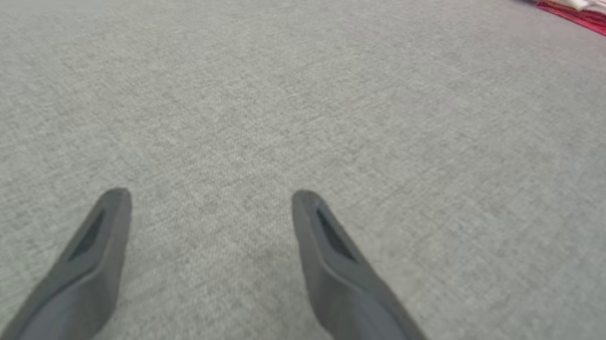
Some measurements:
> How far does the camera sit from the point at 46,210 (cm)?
The point at 46,210 sits about 10.5 centimeters away.
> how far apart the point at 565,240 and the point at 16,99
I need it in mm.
It's about 184 millimeters.
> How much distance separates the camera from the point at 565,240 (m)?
It's about 0.142 meters away.
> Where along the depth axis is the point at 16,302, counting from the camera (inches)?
Maybe 3.4 inches.
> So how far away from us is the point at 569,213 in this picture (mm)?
I'd estimate 152 millimeters.
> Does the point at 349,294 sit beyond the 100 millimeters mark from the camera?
no
